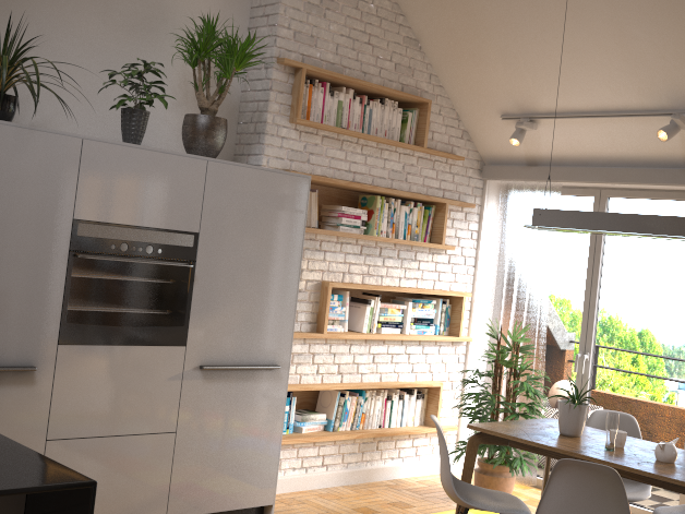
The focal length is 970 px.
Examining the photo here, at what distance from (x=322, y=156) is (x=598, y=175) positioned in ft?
6.44

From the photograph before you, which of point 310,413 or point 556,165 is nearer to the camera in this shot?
point 310,413

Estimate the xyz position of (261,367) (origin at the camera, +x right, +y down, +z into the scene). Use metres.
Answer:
(-0.45, 0.61, 5.42)

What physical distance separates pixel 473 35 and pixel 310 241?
5.92ft

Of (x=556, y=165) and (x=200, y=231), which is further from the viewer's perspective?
(x=556, y=165)

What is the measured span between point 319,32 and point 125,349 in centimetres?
254

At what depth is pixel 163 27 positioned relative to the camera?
5.72m

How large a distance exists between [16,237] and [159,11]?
195cm

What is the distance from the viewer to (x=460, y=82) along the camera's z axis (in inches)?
275

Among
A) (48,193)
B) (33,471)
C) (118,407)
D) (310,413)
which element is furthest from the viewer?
(310,413)

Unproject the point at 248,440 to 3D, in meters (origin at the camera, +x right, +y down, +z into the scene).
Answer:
(-0.53, 1.02, 5.44)

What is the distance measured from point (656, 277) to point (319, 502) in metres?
2.78

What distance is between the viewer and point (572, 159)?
274 inches

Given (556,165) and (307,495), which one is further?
(556,165)

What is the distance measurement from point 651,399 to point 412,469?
5.78 feet

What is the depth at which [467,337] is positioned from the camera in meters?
7.45

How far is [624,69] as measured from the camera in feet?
19.8

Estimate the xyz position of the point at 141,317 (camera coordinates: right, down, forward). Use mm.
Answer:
(-1015, 301, 4870)

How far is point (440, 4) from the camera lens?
21.3 feet

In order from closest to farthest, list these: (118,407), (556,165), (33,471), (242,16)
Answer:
(33,471) → (118,407) → (242,16) → (556,165)

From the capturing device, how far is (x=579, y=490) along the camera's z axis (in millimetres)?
4224

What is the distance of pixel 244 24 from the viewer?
6.14 m

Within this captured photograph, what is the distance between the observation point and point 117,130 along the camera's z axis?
5563mm
